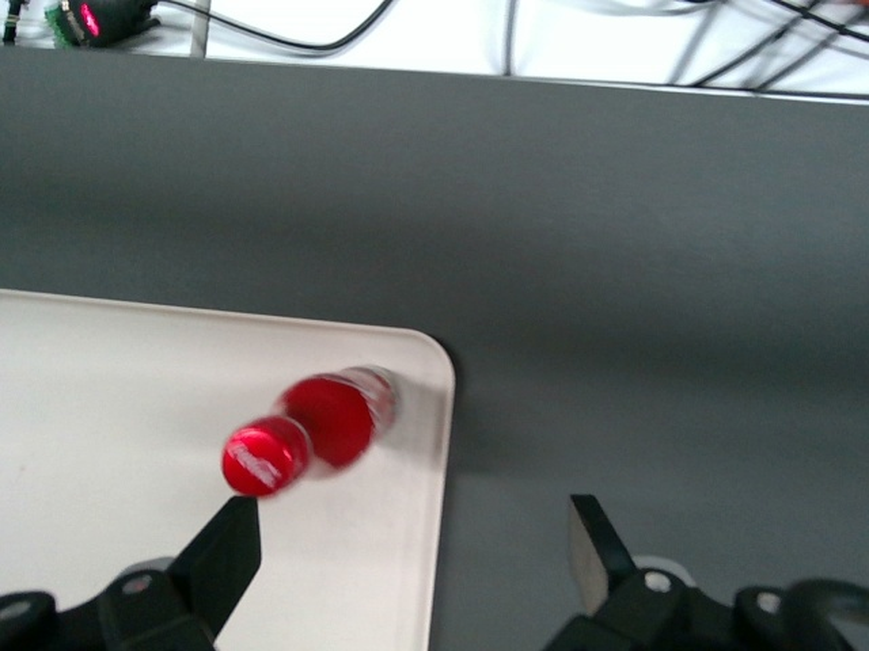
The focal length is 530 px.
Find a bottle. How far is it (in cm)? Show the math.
Position in the image: (345, 407)
Edge pixels: (314, 376), (375, 437)
Apparent span = sqrt((375 - 314)^2 + (437 - 376)^2) = 86 px
Actual span: about 4.5 cm
Depth = focal length * actual span / apparent span = 530 * 4.5 / 86 = 27.7 cm
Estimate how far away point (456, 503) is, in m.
0.373
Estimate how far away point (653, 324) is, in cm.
37.3
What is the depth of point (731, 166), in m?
0.375
